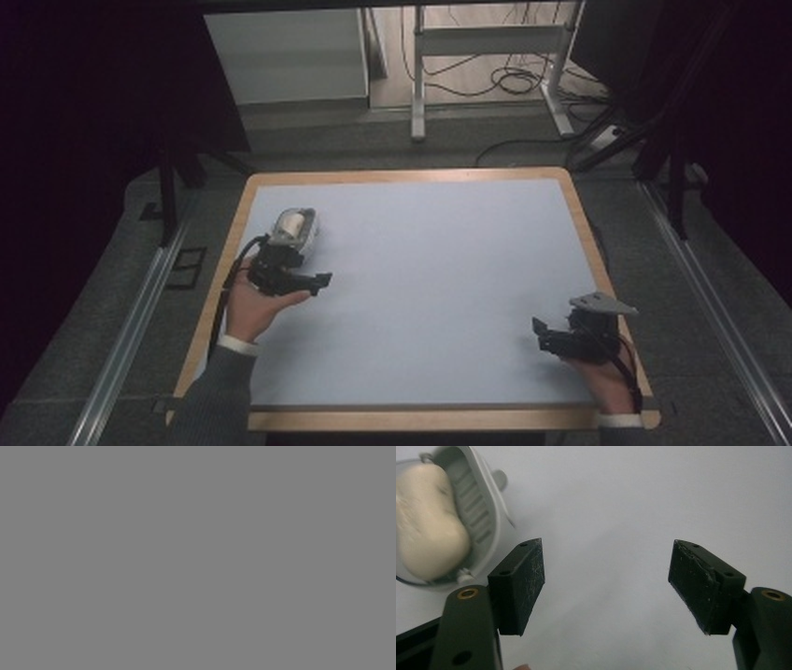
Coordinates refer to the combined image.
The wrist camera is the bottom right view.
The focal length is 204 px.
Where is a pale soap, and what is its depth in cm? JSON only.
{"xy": [429, 522], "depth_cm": 13.3}
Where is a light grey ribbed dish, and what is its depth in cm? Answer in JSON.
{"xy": [490, 516], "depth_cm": 15.8}
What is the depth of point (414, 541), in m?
0.131
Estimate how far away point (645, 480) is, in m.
0.236
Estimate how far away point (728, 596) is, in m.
0.075
